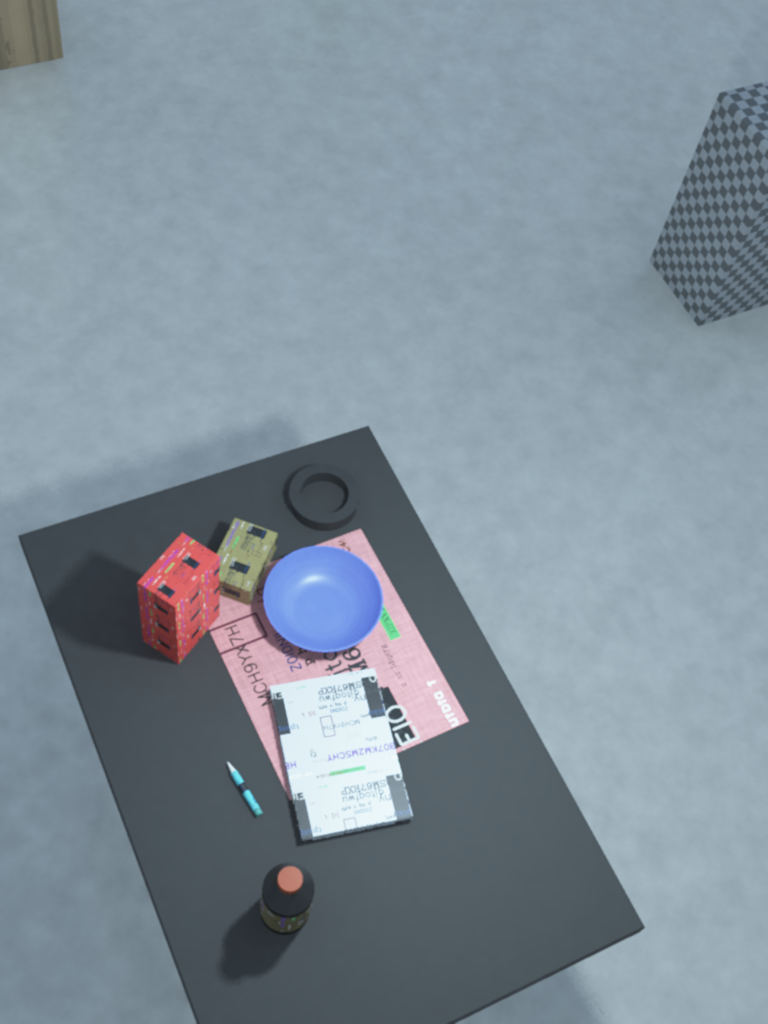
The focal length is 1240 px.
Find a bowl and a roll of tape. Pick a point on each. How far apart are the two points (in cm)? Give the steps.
Bowl: pixel (323, 598), depth ≈ 185.9 cm
Roll of tape: pixel (322, 518), depth ≈ 191.2 cm
Offset across the image ≈ 11.9 cm
Depth offset = 191.2 - 185.9 = 5.3 cm
Distance = √(offset across the image² + depth offset²) = √(11.9² + 5.3²) = 13.0 cm
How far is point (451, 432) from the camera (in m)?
2.850
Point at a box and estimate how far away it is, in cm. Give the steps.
Pixel: (244, 559)
Edges: (225, 596), (258, 526)
Apparent size = √((258 - 225)² + (596 - 526)²) = 77 px
True size ≈ 11.6 cm
Depth = focal length · true size / apparent size = 1240 · 11.6 / 77 = 186.8 cm
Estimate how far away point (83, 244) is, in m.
3.027
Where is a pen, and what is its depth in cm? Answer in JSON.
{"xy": [245, 791], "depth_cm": 168.3}
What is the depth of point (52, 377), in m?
2.805
